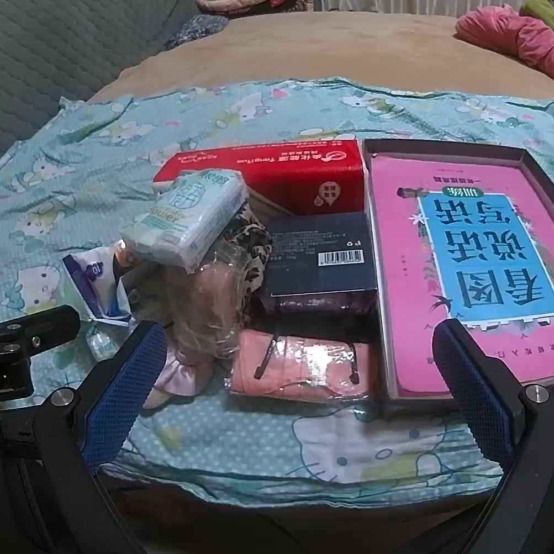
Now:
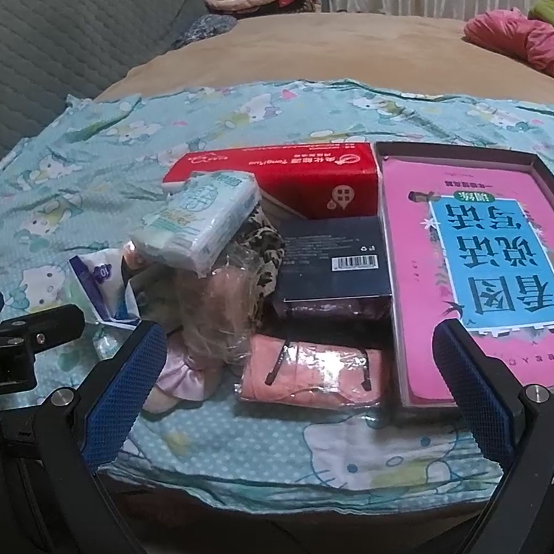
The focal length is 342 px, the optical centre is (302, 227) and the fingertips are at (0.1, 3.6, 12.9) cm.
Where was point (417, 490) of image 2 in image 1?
[408, 482]
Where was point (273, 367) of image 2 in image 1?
[261, 361]
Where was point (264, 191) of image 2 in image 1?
[252, 188]
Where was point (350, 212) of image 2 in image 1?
[336, 208]
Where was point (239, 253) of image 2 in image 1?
[227, 249]
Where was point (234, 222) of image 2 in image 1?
[222, 218]
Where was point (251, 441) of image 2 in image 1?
[242, 435]
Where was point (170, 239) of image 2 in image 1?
[160, 236]
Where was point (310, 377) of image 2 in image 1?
[298, 371]
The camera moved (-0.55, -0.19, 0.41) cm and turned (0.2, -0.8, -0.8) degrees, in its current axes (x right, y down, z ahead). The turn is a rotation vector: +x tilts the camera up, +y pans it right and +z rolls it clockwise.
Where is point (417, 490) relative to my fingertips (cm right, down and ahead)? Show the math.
Same point in image 1: (408, 482)
Lens distortion: too large to triangulate
Estimated depth ≈ 15.8 cm
Right of the camera ≈ 7.2 cm
Down from the camera ≈ 16.5 cm
From the fingertips = (right, down, depth) − fingertips = (7.2, 16.5, 15.8) − (0.1, 3.6, 12.9) = (7.1, 12.9, 2.9) cm
Between the fingers? no
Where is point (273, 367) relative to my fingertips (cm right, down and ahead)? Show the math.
Same point in image 1: (261, 361)
Lens distortion: small
Corrected for the turn = (261, 361) rotated by (-0.2, 0.8, 0.8) degrees = (264, 362)
Shift in x = 264 − 273 = -9 px, too small to triangulate
Estimated depth ≈ 19.8 cm
Right of the camera ≈ -1.8 cm
Down from the camera ≈ 8.6 cm
From the fingertips = (right, down, depth) − fingertips = (-1.8, 8.6, 19.8) − (0.1, 3.6, 12.9) = (-1.9, 5.0, 6.9) cm
Between the fingers? no
